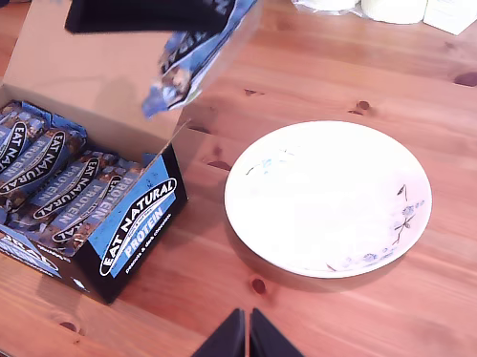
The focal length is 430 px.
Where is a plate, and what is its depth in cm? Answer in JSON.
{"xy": [327, 198], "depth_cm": 45.5}
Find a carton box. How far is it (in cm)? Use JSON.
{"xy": [92, 80], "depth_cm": 43.1}
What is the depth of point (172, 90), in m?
0.276
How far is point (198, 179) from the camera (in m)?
0.497
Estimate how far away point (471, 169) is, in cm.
46.7
